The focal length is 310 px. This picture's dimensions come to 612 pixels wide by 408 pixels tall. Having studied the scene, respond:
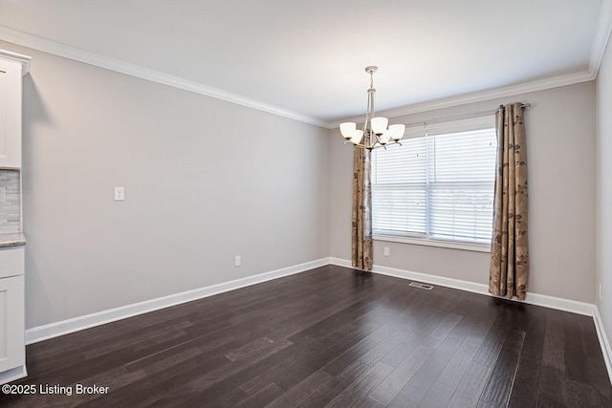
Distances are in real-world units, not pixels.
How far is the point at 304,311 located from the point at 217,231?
145 cm

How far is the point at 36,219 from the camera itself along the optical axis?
2.54 m

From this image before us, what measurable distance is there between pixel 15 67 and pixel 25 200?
1.01 metres

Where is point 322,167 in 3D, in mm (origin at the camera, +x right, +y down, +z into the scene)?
(291, -633, 5332)

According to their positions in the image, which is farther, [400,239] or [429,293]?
[400,239]

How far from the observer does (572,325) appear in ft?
9.58

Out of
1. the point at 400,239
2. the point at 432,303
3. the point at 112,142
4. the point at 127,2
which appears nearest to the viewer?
the point at 127,2

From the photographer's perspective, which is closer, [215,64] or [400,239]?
[215,64]

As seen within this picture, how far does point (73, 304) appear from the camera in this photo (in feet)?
8.94

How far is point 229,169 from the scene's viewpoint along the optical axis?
12.8 ft

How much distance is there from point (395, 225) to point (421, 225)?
41cm

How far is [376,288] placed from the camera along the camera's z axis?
13.3 feet

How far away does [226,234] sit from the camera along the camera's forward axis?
12.8 feet

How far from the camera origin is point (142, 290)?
3160mm

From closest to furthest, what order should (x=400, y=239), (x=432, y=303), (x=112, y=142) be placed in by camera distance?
(x=112, y=142)
(x=432, y=303)
(x=400, y=239)

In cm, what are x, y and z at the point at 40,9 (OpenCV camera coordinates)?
(-185, -136, 213)

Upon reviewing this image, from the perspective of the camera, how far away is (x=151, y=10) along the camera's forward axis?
2.15m

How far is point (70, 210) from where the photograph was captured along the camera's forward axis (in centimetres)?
271

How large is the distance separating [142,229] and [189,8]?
6.93 feet

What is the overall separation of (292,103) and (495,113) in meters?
2.57

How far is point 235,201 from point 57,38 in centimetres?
228

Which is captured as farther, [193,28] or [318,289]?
[318,289]

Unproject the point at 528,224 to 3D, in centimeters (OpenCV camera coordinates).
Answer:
(255, 23, 351)
